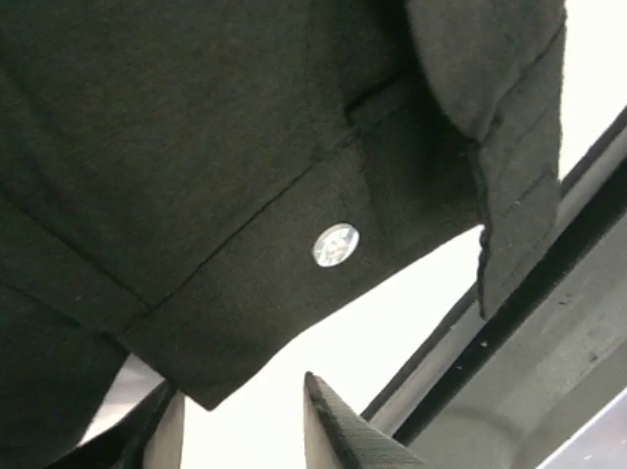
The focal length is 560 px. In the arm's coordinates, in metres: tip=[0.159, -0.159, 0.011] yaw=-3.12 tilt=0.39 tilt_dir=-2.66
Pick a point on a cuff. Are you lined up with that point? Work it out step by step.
Cuff: pixel (253, 316)
Where the gripper would land: (240, 386)
Error right in the picture ≈ 0.004 m
Error up in the picture ≈ 0.025 m
Picture right, in the arm's axes = (cos(yaw), sin(yaw)) = (cos(-3.12), sin(-3.12)) = (-1.000, -0.022)
Picture up, in the arm's axes = (-sin(yaw), cos(yaw)) = (0.022, -1.000)
Move = error right * picture right + error up * picture up = 0.004 * (-1.000, -0.022) + 0.025 * (0.022, -1.000) = (-0.003, -0.025) m
Target = tip + move = (0.159, -0.159) + (-0.003, -0.025) = (0.156, -0.184) m
Distance to move = sqrt((-0.003)^2 + (-0.025)^2) = 0.025 m
Lined up (within 0.02 m)? 0.025 >= 0.02, so no
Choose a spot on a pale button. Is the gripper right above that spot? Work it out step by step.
Pale button: pixel (336, 245)
Where the gripper would land: (240, 386)
Error right in the picture ≈ 0.025 m
Error up in the picture ≈ 0.038 m
Picture right, in the arm's axes = (cos(yaw), sin(yaw)) = (cos(-3.12), sin(-3.12)) = (-1.000, -0.022)
Picture up, in the arm's axes = (-sin(yaw), cos(yaw)) = (0.022, -1.000)
Move = error right * picture right + error up * picture up = 0.025 * (-1.000, -0.022) + 0.038 * (0.022, -1.000) = (-0.024, -0.039) m
Target = tip + move = (0.159, -0.159) + (-0.024, -0.039) = (0.135, -0.198) m
Distance to move = sqrt((-0.024)^2 + (-0.039)^2) = 0.046 m
Lined up (within 0.02 m)? 0.046 >= 0.02, so no
